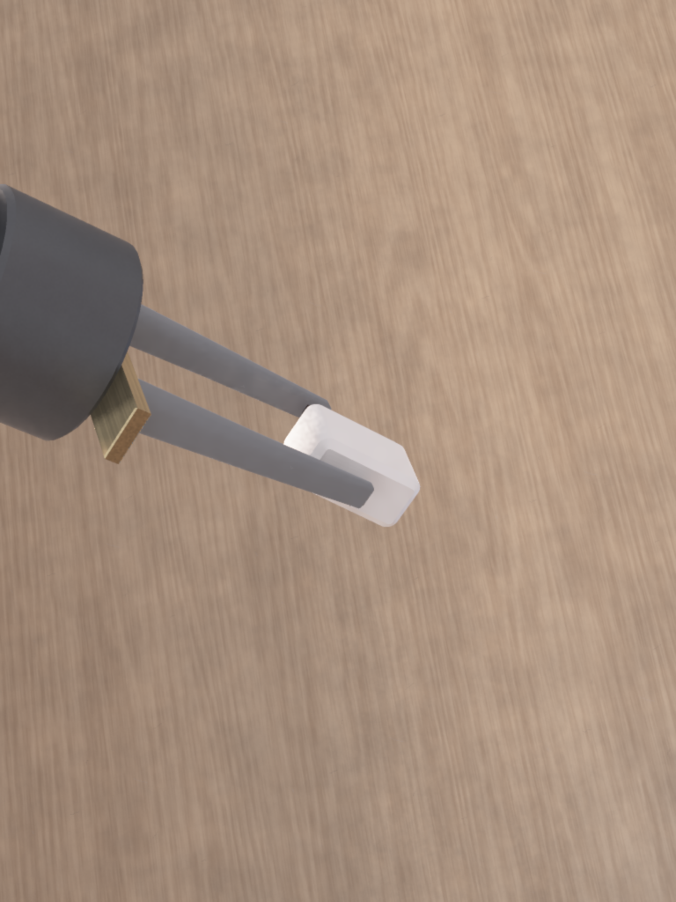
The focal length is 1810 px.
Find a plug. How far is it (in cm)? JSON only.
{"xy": [359, 461], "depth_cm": 64.7}
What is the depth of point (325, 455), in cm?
64.2
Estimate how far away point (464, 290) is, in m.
2.145
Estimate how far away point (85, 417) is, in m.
0.592
